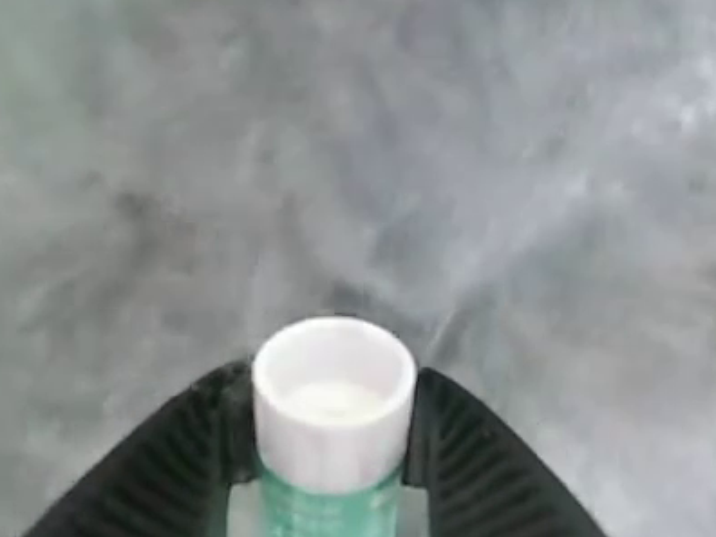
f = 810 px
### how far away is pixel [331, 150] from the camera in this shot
0.128 m

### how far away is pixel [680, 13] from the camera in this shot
0.114 m

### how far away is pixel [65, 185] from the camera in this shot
0.135 m

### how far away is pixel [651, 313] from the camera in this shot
0.141 m

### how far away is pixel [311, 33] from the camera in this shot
0.118 m

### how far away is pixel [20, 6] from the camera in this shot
0.120 m

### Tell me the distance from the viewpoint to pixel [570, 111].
0.122 m

